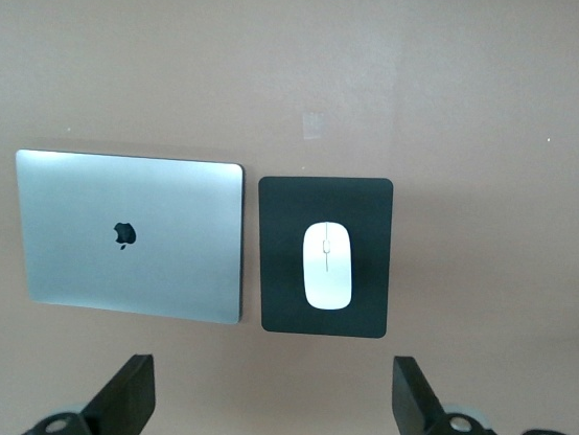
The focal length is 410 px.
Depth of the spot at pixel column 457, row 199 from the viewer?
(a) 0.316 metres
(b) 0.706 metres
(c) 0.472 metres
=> c
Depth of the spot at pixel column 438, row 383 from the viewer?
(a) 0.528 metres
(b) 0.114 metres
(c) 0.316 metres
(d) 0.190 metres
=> a
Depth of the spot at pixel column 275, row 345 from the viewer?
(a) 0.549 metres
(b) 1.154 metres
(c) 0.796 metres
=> a
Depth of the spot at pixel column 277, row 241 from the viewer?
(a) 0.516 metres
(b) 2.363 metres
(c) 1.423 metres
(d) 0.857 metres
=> a
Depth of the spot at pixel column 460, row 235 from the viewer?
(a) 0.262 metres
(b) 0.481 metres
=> b
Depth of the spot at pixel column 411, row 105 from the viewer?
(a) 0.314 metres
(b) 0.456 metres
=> b
